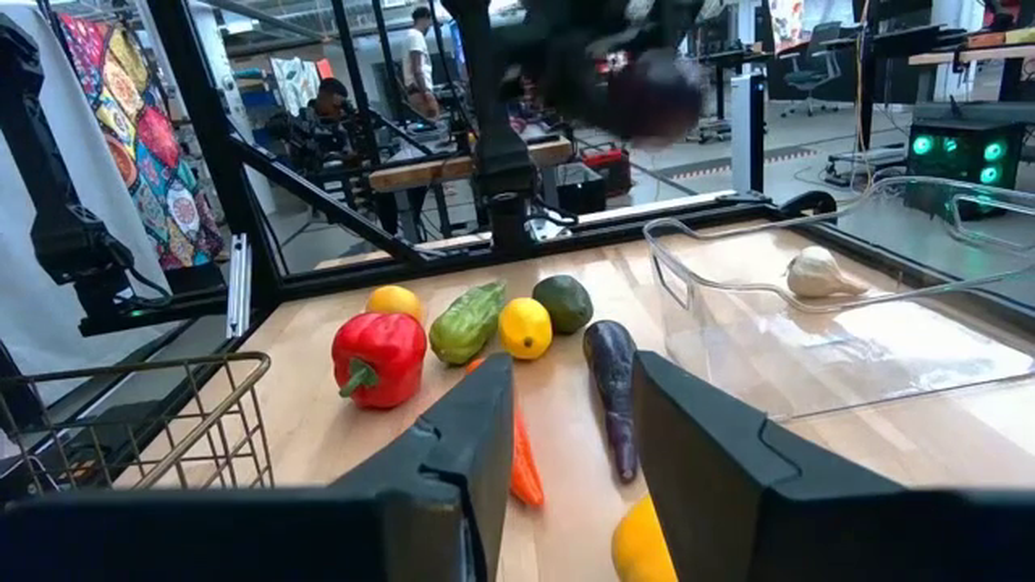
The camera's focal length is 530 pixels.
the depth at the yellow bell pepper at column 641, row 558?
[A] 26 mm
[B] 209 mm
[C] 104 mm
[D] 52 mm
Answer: [B] 209 mm
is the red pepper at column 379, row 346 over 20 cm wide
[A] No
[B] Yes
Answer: [A] No
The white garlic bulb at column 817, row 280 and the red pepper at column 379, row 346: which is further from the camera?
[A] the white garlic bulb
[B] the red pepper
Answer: [A] the white garlic bulb
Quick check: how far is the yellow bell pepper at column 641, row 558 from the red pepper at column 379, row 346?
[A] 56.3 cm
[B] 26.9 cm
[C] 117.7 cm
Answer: [B] 26.9 cm
